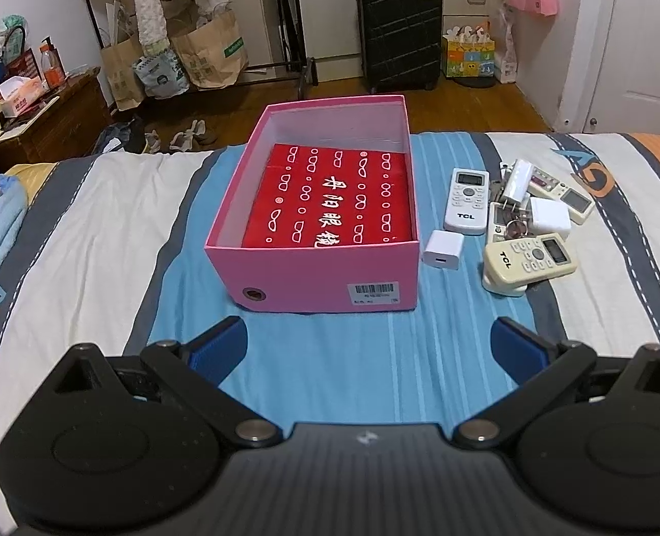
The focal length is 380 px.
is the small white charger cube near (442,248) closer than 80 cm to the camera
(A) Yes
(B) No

(A) Yes

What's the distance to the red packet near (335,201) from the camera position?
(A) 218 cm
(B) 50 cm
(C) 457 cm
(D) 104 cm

(B) 50 cm

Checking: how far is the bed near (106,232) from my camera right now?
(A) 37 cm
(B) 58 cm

(B) 58 cm

